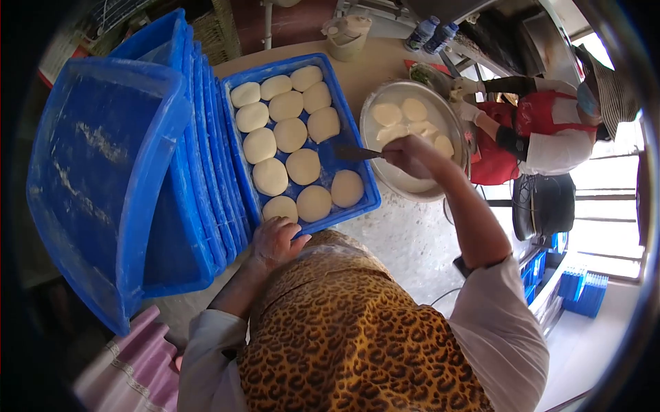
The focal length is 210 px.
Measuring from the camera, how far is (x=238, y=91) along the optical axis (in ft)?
1.61

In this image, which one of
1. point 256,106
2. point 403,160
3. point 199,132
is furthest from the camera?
point 256,106

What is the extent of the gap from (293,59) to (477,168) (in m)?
0.86

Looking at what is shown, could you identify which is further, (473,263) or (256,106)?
(256,106)

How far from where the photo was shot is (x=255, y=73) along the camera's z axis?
478mm

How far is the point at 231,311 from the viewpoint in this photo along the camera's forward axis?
31.1 centimetres

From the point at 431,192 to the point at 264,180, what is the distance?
453mm

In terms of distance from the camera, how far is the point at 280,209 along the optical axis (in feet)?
1.70

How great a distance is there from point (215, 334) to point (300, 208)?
1.186 ft

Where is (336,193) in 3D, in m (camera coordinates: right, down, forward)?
(0.004, -0.013, 0.551)

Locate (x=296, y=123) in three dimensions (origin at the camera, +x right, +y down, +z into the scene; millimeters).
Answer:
(-105, -205, 546)

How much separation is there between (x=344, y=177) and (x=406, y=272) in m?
1.24

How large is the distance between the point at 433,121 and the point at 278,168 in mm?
553

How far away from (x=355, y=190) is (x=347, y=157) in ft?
0.40

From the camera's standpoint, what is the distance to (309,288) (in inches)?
12.28

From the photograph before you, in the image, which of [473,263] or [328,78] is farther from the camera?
[328,78]

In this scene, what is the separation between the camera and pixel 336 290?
30.0 cm

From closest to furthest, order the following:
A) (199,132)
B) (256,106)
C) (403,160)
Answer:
1. (199,132)
2. (403,160)
3. (256,106)

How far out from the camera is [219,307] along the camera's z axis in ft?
1.02

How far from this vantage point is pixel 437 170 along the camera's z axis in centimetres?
33.9

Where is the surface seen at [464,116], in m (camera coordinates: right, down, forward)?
(0.506, -0.319, 0.666)

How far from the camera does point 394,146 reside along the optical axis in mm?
396
